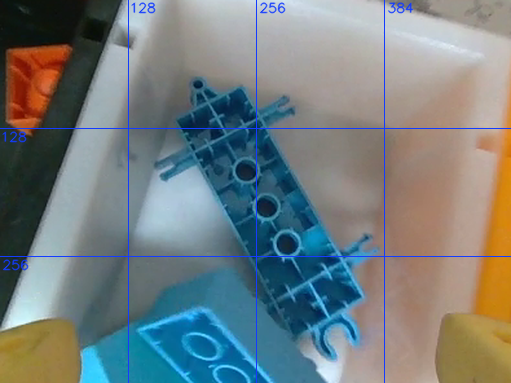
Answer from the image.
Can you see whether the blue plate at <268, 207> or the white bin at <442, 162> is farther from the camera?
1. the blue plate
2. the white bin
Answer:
1
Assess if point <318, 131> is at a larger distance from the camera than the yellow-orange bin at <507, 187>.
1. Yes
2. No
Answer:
1
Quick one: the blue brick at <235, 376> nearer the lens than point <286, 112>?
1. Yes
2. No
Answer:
1
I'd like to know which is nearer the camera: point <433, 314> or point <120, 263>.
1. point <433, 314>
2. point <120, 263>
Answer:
1
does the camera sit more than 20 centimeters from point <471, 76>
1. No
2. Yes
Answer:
1
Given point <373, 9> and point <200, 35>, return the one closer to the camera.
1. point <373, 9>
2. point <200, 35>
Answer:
1
